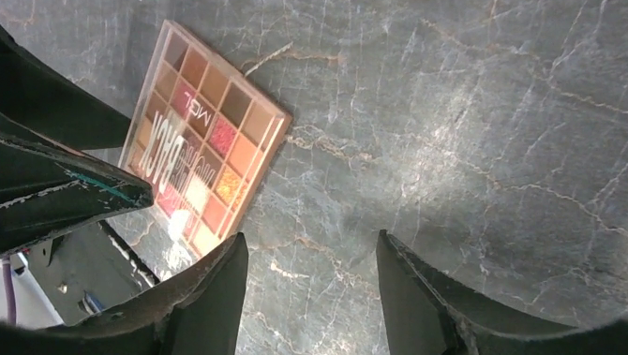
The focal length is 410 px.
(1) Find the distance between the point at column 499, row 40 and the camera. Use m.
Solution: 0.138 meters
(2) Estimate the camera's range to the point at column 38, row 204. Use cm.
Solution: 18.0 centimeters
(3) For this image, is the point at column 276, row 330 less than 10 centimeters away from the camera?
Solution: no
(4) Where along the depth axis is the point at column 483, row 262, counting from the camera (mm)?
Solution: 143 millimeters
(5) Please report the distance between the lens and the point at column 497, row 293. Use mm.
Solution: 141 millimeters
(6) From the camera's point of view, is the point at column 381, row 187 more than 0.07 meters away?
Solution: yes
